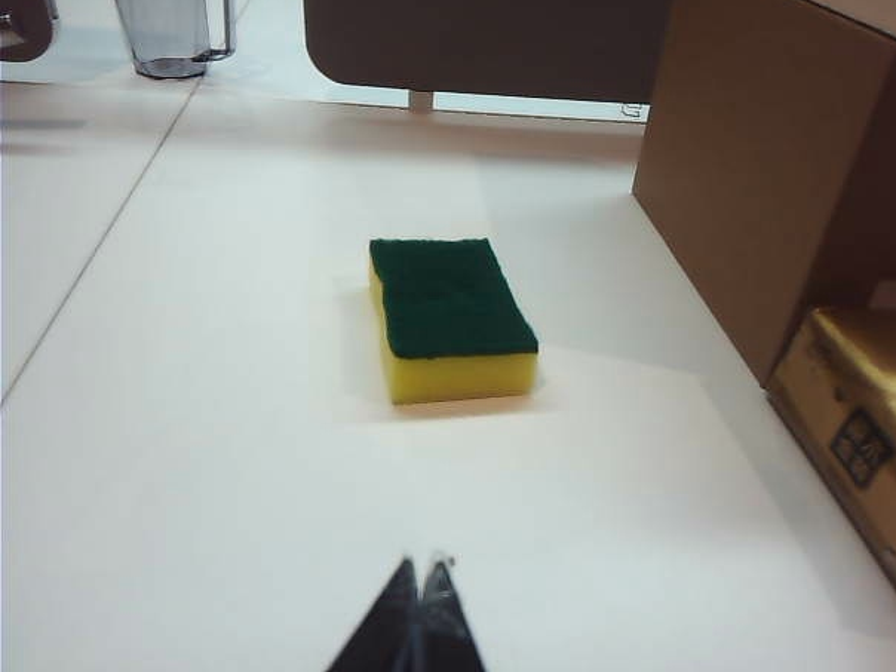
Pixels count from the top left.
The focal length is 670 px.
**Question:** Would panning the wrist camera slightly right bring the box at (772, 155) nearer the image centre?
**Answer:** yes

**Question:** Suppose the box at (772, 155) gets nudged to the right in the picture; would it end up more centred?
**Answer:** no

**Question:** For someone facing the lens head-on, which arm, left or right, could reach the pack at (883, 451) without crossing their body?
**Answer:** left

